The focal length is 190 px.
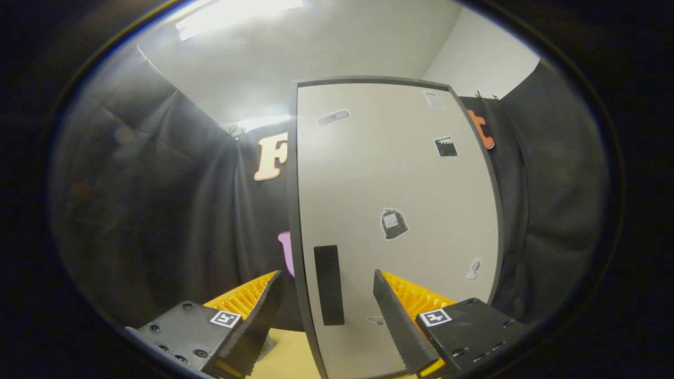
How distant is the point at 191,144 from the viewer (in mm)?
622

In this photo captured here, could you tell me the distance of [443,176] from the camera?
0.862ft

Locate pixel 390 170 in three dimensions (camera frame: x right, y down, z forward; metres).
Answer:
(0.079, -0.033, 0.267)

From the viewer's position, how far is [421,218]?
0.807ft

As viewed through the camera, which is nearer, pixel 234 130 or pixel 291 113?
pixel 291 113

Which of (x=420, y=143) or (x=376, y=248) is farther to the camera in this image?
(x=420, y=143)

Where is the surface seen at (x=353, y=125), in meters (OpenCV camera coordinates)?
(0.028, -0.122, 0.291)

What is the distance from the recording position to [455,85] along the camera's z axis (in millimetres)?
1007

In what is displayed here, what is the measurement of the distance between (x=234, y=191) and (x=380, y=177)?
96.3 cm

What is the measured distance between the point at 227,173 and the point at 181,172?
0.368 m

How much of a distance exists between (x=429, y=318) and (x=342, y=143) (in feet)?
0.893

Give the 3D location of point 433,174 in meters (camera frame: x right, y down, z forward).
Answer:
(0.152, -0.029, 0.264)

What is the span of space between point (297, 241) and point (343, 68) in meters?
1.858

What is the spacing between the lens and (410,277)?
0.728ft

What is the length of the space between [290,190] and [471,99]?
1125 mm

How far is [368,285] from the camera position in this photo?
22.0 centimetres

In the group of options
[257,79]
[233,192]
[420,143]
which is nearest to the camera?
[420,143]

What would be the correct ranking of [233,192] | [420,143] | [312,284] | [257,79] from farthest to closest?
[257,79] > [233,192] > [420,143] > [312,284]

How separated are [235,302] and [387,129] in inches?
12.55

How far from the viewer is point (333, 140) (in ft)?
0.930

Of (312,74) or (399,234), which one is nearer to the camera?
(399,234)

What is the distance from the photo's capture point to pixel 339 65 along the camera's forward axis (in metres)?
1.372

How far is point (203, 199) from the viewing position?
708 millimetres
